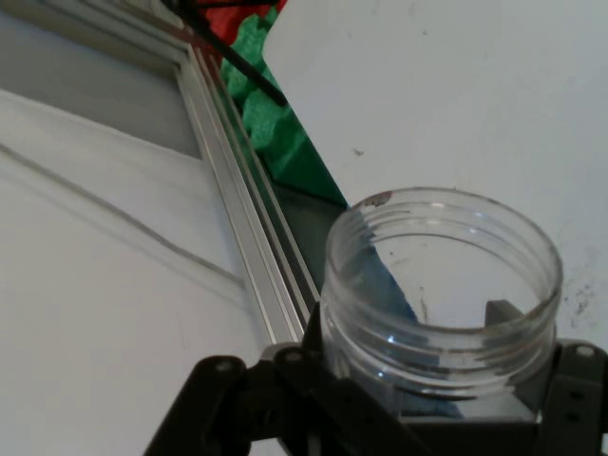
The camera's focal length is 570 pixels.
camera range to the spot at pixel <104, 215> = 26.6 in.
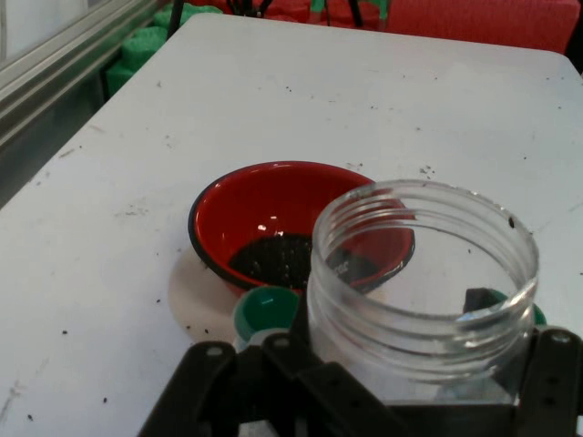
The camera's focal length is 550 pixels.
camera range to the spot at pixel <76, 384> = 13.2 in.
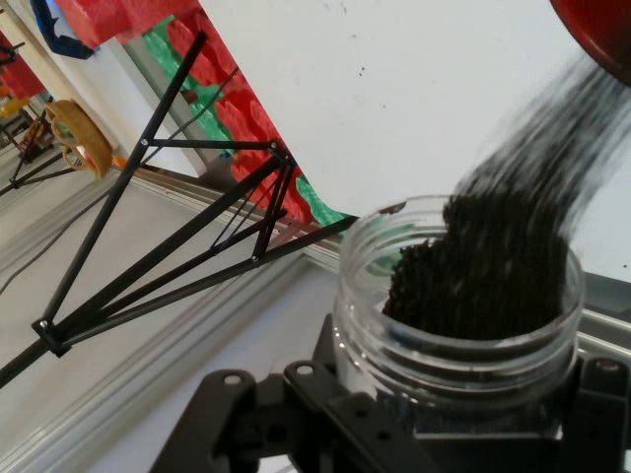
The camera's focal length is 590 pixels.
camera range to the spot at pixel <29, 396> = 45.9 in.
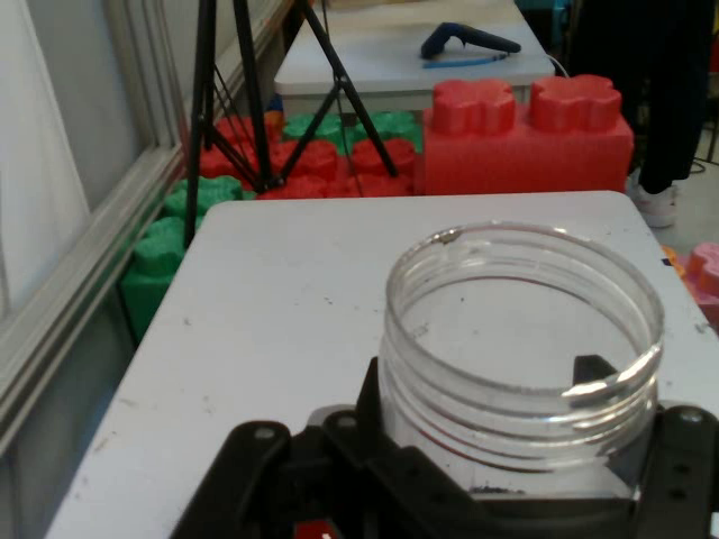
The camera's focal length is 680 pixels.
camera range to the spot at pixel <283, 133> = 53.9 in.
